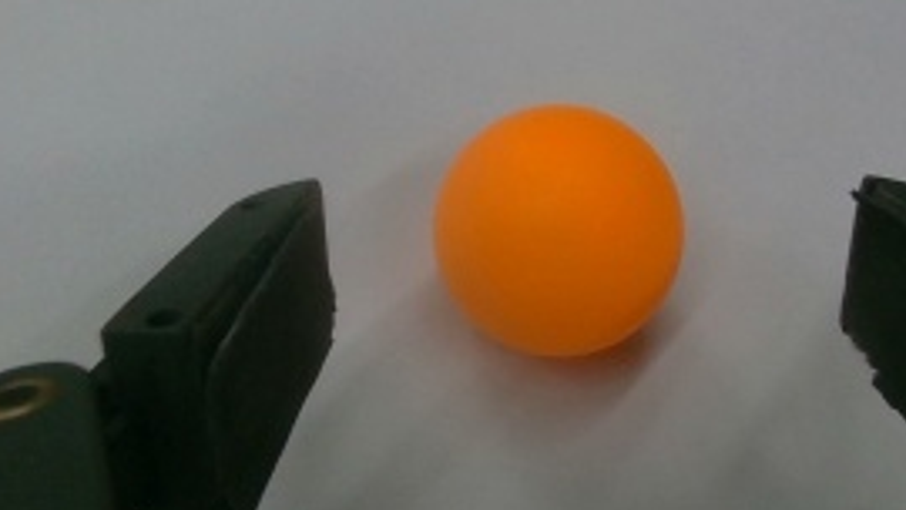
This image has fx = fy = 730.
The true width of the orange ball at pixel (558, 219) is 3.8 cm.
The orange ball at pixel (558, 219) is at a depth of 10.2 cm.
